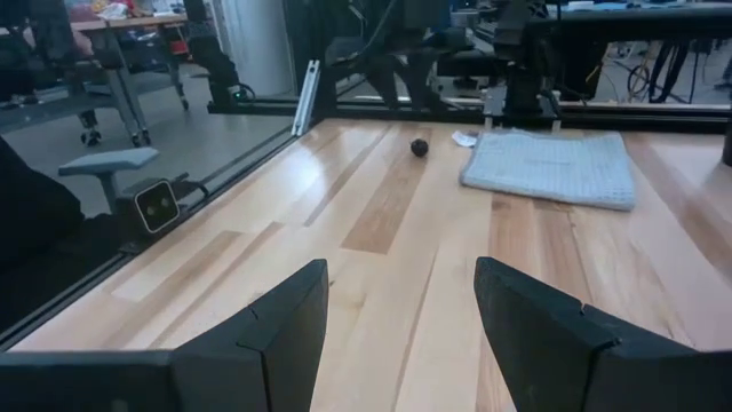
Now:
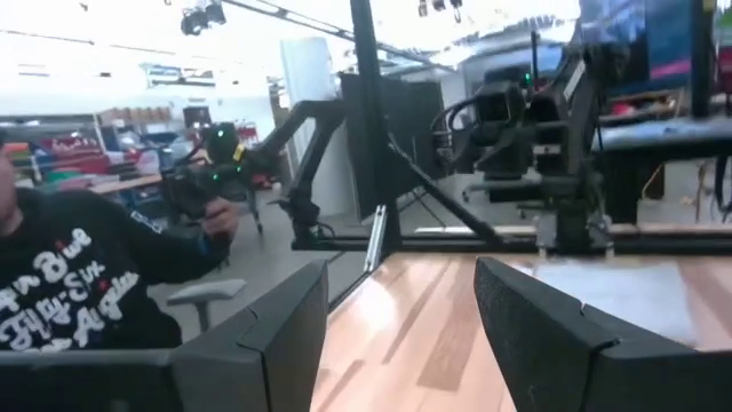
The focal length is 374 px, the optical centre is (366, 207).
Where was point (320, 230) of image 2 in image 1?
[243, 92]
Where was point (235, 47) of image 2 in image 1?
out of view
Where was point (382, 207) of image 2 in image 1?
[315, 63]
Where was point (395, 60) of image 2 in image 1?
out of view
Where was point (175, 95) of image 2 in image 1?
out of view
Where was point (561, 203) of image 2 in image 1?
[515, 69]
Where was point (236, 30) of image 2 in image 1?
out of view
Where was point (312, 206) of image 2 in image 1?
[229, 63]
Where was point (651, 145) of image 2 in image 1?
[615, 18]
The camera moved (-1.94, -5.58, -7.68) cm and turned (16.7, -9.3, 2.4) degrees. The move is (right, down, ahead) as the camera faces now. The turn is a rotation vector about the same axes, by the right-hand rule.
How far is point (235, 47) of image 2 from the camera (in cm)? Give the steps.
Match in image 1: out of view, so can't triangulate
Depth ≈ 440.2 cm
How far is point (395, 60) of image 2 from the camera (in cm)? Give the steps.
Match in image 1: out of view, so can't triangulate
Depth ≈ 422.3 cm
